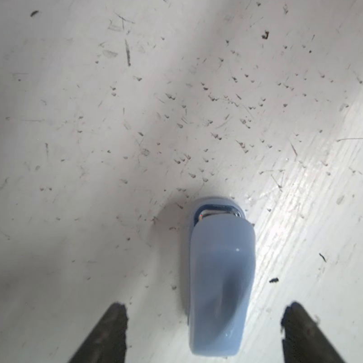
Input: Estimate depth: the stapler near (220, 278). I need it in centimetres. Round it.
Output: approximately 12 centimetres
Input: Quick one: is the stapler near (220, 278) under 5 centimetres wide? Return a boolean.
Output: true
